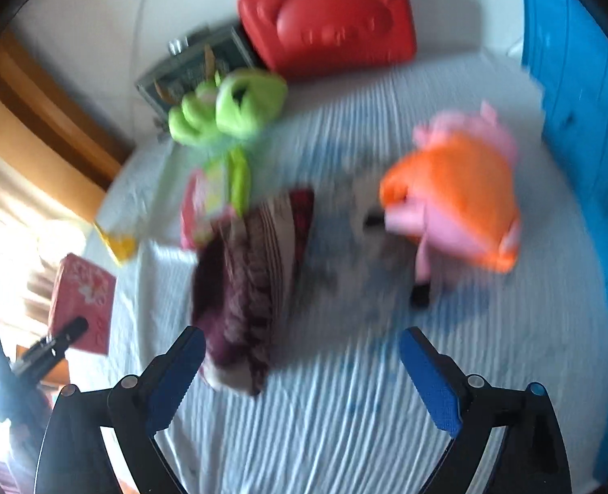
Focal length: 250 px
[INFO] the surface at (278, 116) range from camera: 38.5 cm
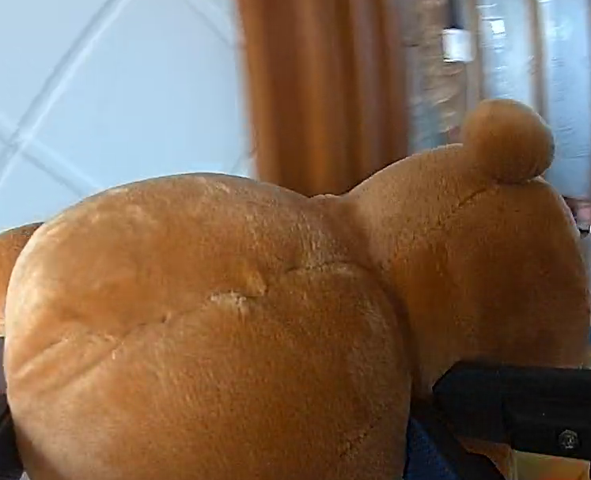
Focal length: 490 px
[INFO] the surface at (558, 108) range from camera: 131.9 cm
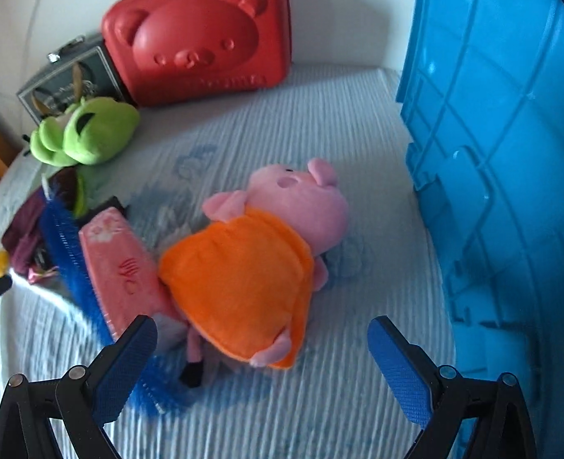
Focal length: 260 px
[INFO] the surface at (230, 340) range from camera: 14.9 cm
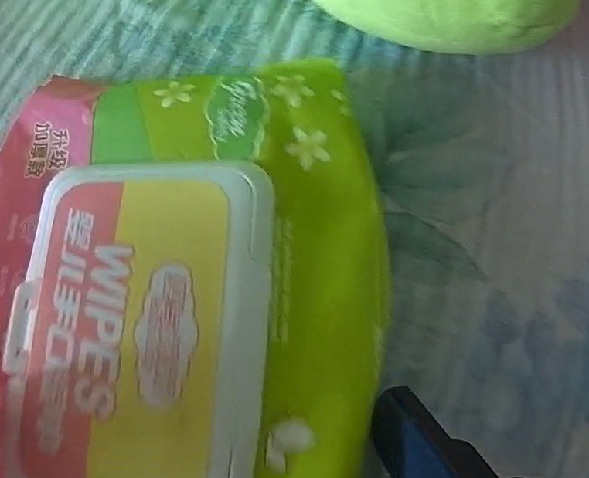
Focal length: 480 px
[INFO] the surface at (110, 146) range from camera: 12.5 cm
